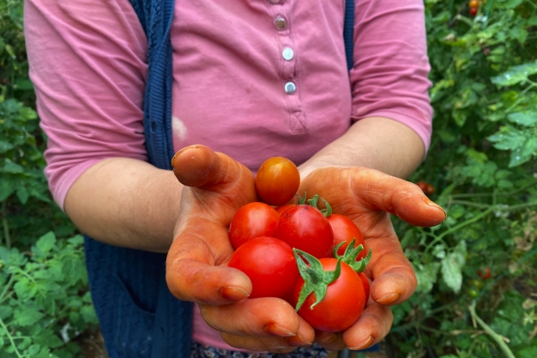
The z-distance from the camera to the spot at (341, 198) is 56.0cm.
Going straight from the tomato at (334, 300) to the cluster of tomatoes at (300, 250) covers 4.5cm.
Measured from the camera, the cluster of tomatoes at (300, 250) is 47.0cm away.
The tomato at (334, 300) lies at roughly 46.1cm from the camera.
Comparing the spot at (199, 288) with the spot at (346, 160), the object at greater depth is the spot at (346, 160).
